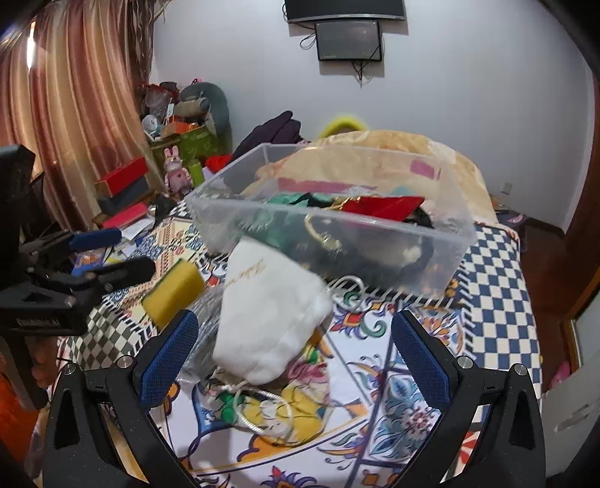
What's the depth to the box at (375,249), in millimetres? 164
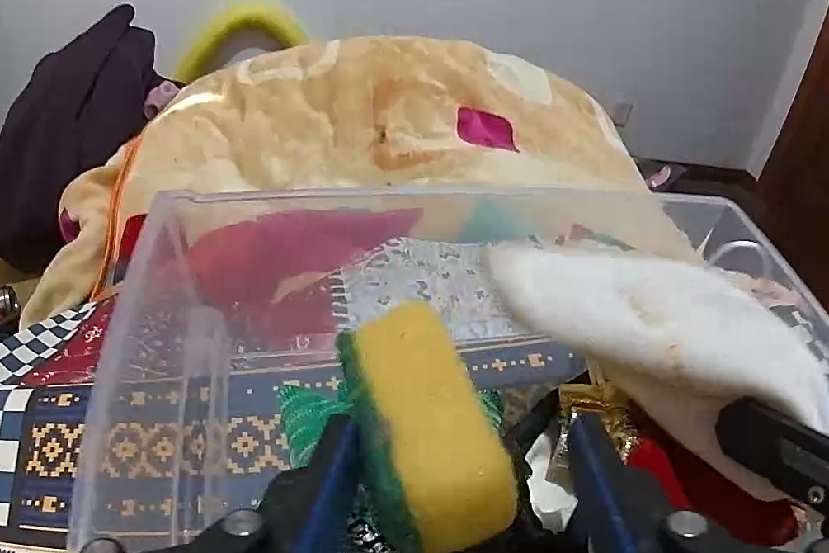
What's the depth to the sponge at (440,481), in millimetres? 106
